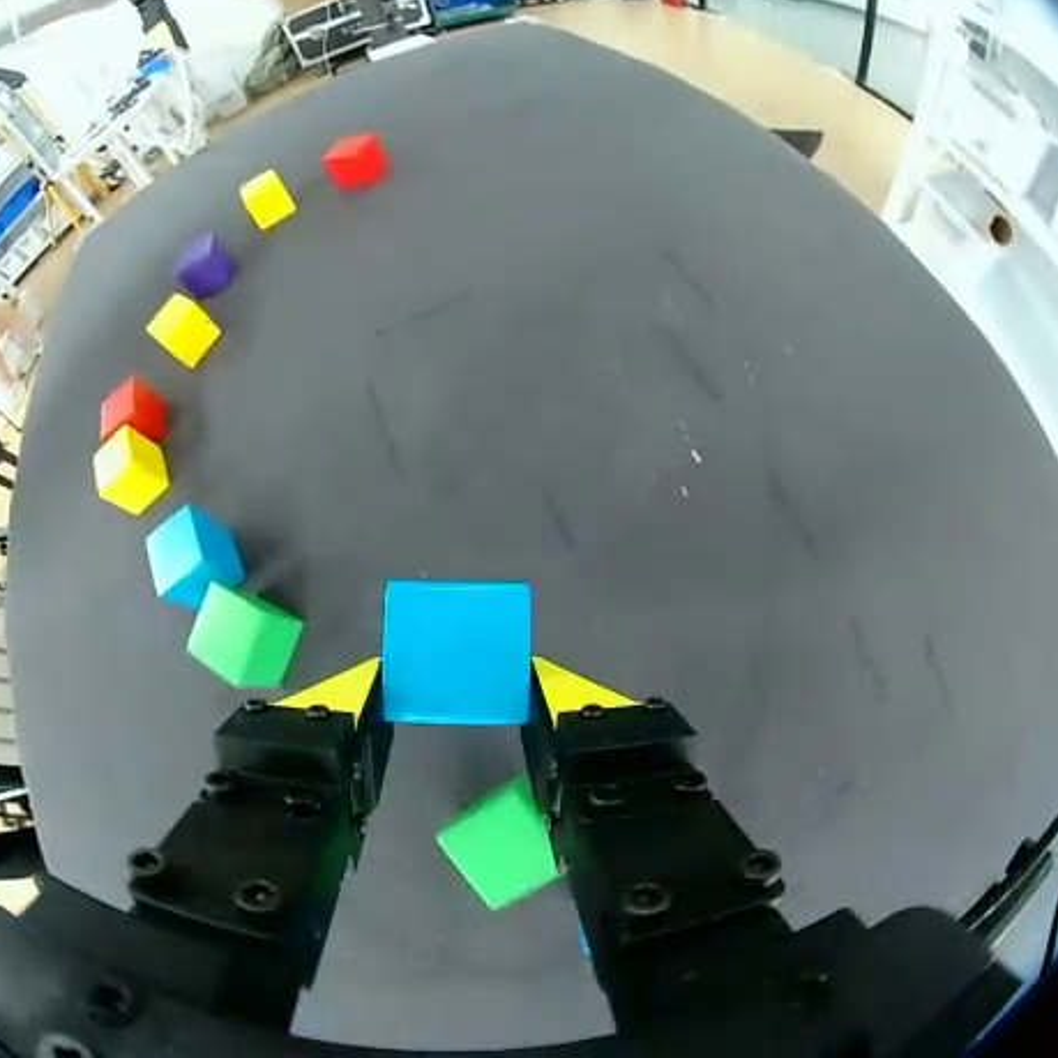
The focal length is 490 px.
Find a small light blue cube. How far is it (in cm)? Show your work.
Position in the image: (457, 653)
Endpoints: (383, 652), (531, 652)
Span in the image = 531 − 383 = 148 px
True span ≈ 3.0 cm
Depth = focal length × true span ÷ span in the image = 490 × 3.0 ÷ 148 = 9.9 cm
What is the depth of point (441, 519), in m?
0.19
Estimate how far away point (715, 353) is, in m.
0.19
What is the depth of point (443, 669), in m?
0.09
